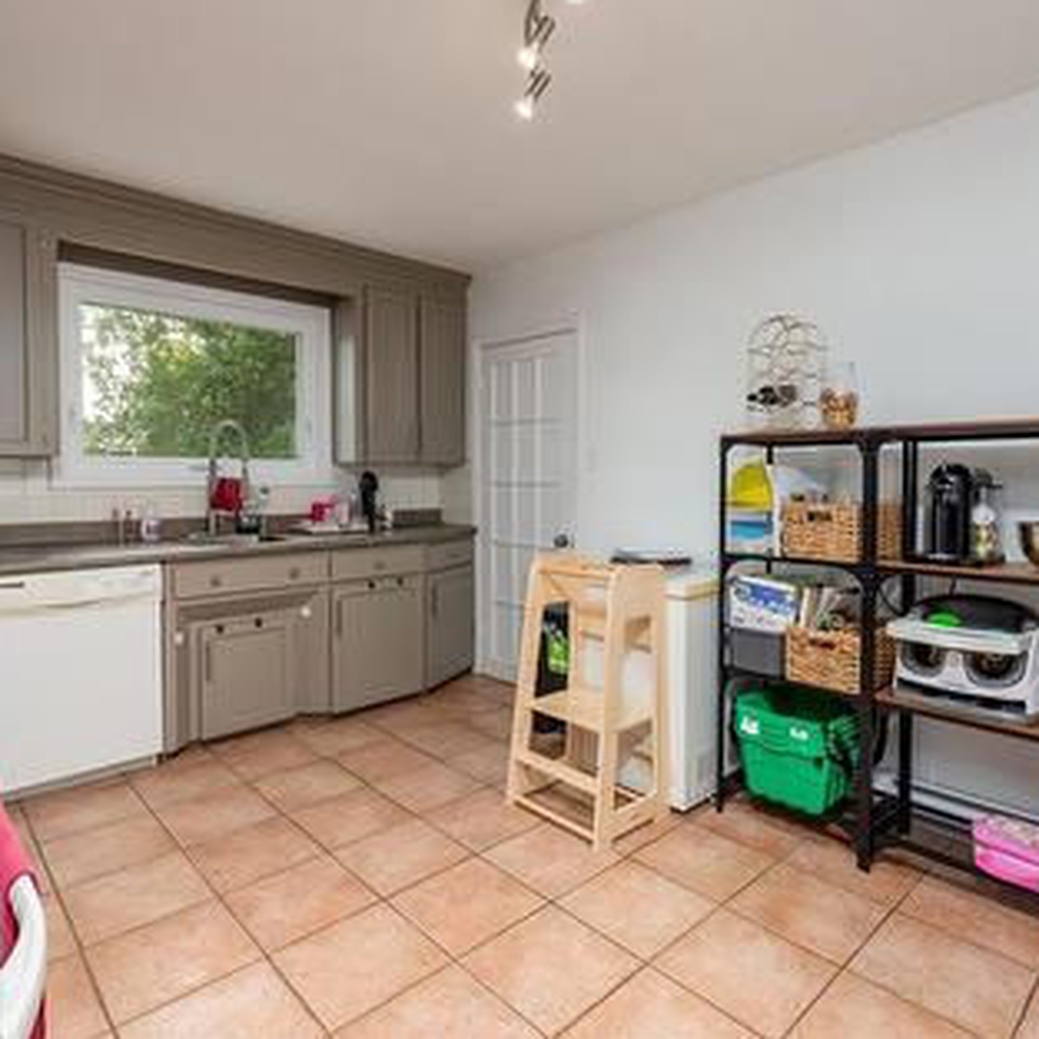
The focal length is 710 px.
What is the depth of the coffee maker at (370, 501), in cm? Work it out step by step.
Endpoints: (368, 470), (370, 532)
True size ~ 34.6 cm
Apparent size = sqrt((370 - 368)**2 + (532 - 470)**2) = 62 px
Depth = focal length * true size / apparent size = 710 * 34.6 / 62 = 396.2 cm
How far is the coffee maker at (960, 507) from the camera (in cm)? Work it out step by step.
Endpoints: (959, 462), (959, 564)
True size ~ 29.1 cm
Apparent size = 564 - 462 = 102 px
Depth = focal length * true size / apparent size = 710 * 29.1 / 102 = 202.6 cm
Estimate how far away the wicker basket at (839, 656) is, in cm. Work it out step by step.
Endpoints: (784, 660), (895, 660)
True size ~ 34.7 cm
Apparent size = 895 - 784 = 111 px
Depth = focal length * true size / apparent size = 710 * 34.7 / 111 = 222.0 cm
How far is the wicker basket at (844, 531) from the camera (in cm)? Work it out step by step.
Endpoints: (780, 531), (900, 531)
True size ~ 38.0 cm
Apparent size = 900 - 780 = 120 px
Depth = focal length * true size / apparent size = 710 * 38.0 / 120 = 224.8 cm
